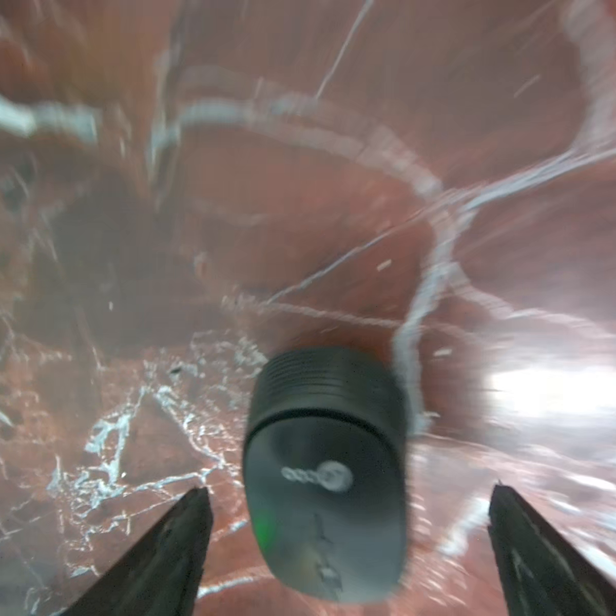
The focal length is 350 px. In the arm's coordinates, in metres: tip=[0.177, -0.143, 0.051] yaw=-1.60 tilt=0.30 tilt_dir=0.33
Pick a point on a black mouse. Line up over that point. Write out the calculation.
Black mouse: pixel (327, 422)
Spot straight below the gripper: (353, 473)
Error right in the picture ≈ -0.007 m
Error up in the picture ≈ 0.016 m
Picture right, in the arm's axes = (cos(yaw), sin(yaw)) = (cos(-1.60), sin(-1.60)) = (-0.029, -1.000)
Picture up, in the arm's axes = (-sin(yaw), cos(yaw)) = (1.000, -0.029)
Move = error right × picture right + error up × picture up = -0.007 × (-0.029, -1.000) + 0.016 × (1.000, -0.029) = (0.016, 0.007) m
Goal = tip + move = (0.177, -0.143) + (0.016, 0.007) = (0.193, -0.136) m
Distance to move = √(0.016² + 0.007²) = 0.017 m
Lined up already (within 0.02 m)? 0.017 < 0.02, so yes
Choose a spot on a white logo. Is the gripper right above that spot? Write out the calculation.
White logo: pixel (334, 476)
Spot straight below the gripper: (353, 473)
Error right in the picture ≈ -0.006 m
Error up in the picture ≈ -0.001 m
Picture right, in the arm's axes = (cos(yaw), sin(yaw)) = (cos(-1.60), sin(-1.60)) = (-0.029, -1.000)
Picture up, in the arm's axes = (-sin(yaw), cos(yaw)) = (1.000, -0.029)
Move = error right × picture right + error up × picture up = -0.006 × (-0.029, -1.000) + (-0.001) × (1.000, -0.029) = (-0.001, 0.006) m
Goal = tip + move = (0.177, -0.143) + (-0.001, 0.006) = (0.176, -0.137) m
Distance to move = √((-0.001)² + 0.006²) = 0.006 m
Lined up (within 0.02 m)? 0.006 < 0.02, so yes
